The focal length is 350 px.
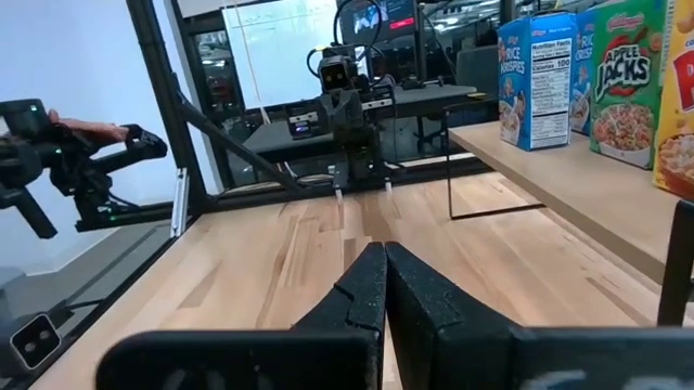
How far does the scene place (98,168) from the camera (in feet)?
2.559

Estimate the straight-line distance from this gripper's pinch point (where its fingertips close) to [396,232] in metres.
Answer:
0.458

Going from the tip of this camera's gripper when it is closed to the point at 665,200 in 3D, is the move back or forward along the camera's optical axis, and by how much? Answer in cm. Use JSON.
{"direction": "forward", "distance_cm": 10.3}

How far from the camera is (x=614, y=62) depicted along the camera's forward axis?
0.893ft

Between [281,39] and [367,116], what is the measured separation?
3236 mm

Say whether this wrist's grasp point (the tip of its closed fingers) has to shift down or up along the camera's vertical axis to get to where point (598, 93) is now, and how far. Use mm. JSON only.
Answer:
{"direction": "up", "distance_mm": 107}

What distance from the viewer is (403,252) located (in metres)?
0.096

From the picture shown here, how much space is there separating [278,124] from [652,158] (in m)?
1.537

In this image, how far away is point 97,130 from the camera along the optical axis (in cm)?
77.0

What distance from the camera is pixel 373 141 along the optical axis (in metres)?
0.740

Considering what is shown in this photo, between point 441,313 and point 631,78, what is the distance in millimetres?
293

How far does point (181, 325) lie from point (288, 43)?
3471 millimetres

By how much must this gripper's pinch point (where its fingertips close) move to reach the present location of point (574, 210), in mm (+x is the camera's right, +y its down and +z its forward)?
(129, -9, 112)

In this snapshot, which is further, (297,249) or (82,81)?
(82,81)

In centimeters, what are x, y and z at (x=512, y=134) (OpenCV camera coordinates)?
(17.2, -6.7, 38.1)

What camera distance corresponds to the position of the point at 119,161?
809mm

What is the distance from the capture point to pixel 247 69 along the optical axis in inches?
140.80

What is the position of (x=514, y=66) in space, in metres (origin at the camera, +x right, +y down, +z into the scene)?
(0.163, -0.132, 0.355)

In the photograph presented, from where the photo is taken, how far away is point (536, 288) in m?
0.383

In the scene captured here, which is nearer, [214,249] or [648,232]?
[648,232]

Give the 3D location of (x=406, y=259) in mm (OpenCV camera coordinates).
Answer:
(13, 16, 90)

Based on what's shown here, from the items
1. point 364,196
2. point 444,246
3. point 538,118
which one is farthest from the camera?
point 364,196

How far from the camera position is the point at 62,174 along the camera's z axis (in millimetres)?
736

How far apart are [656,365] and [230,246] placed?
623 mm

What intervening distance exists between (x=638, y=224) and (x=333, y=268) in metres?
0.360

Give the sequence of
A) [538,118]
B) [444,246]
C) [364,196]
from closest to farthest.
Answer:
1. [538,118]
2. [444,246]
3. [364,196]

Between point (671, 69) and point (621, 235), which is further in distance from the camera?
point (671, 69)
